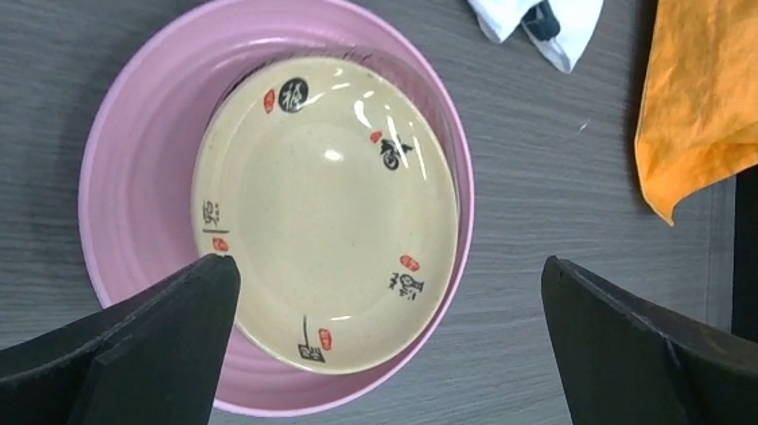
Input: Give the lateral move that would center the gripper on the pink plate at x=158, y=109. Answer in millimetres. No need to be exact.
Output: Left: 98 millimetres
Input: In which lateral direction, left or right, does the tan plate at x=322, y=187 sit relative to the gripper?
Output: Left
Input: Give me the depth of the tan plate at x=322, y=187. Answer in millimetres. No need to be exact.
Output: Approx. 269 millimetres
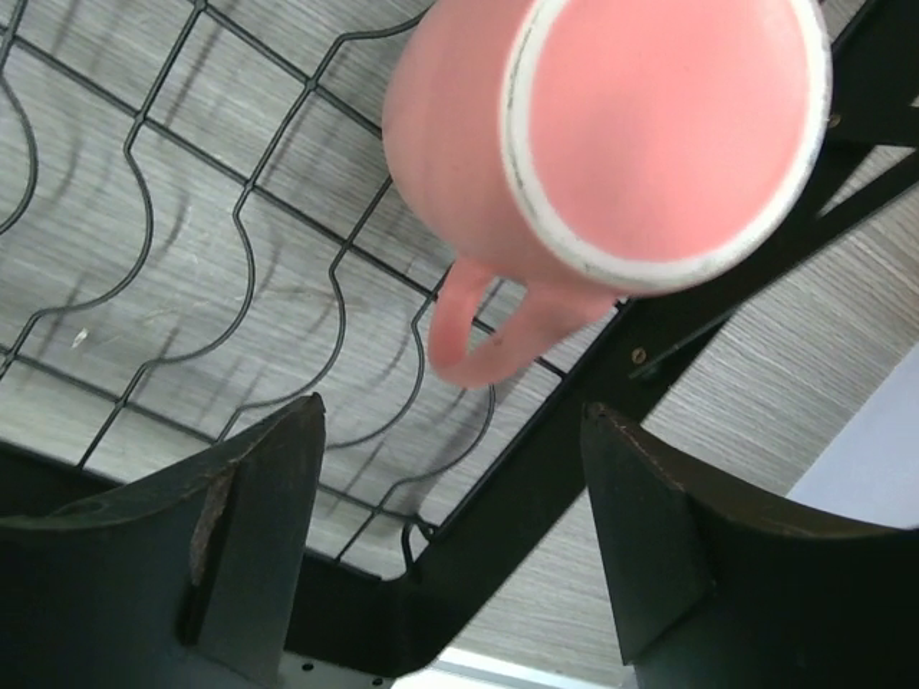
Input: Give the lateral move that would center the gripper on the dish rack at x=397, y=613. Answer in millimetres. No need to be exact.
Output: Left: 24 millimetres
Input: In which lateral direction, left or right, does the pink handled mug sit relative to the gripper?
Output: Right
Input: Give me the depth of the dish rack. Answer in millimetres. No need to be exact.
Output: Approx. 236 millimetres
